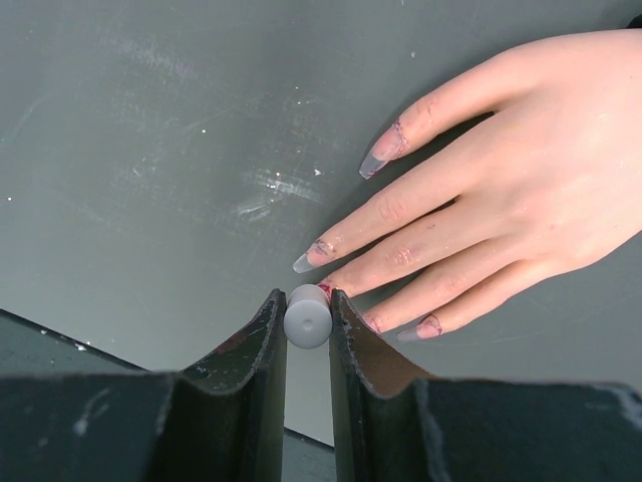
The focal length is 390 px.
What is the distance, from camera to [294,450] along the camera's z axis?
0.06m

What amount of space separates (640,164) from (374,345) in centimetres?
11.3

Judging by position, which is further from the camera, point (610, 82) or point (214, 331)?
point (214, 331)

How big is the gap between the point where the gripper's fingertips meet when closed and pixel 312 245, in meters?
0.04

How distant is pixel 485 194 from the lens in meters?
0.14

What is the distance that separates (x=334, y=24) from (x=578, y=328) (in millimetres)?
181

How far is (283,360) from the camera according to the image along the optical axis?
85 mm

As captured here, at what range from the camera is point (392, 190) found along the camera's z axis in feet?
0.51

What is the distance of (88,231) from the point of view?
0.20 m

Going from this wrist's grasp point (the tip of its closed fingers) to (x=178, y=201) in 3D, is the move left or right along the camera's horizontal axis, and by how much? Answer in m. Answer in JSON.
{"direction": "left", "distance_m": 0.065}

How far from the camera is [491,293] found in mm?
160

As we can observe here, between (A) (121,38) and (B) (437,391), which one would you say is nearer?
(B) (437,391)

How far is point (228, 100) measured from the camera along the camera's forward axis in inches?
6.90

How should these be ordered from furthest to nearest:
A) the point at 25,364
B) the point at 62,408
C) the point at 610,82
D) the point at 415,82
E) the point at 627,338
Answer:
the point at 25,364
the point at 627,338
the point at 415,82
the point at 610,82
the point at 62,408

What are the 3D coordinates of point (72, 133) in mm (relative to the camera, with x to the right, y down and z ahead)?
(-117, -53, 184)

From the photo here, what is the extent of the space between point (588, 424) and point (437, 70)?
0.16 m

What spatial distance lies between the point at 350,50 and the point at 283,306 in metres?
0.11

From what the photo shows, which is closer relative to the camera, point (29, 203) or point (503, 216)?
point (503, 216)

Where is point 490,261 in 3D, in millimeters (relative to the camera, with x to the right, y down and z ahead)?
(65, 7, 152)

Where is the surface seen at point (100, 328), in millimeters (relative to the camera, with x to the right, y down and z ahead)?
(-118, 45, 208)

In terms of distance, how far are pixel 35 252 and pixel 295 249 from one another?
135 mm

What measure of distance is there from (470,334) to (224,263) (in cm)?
12.7

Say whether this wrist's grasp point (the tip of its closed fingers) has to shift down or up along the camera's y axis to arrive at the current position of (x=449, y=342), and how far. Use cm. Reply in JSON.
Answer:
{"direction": "down", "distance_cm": 2.9}

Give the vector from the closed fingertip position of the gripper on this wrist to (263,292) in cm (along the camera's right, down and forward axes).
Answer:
(-2.5, 0.4, 4.7)

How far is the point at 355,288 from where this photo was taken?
0.17 metres

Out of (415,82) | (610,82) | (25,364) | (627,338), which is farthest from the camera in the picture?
(25,364)

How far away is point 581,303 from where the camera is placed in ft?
0.61
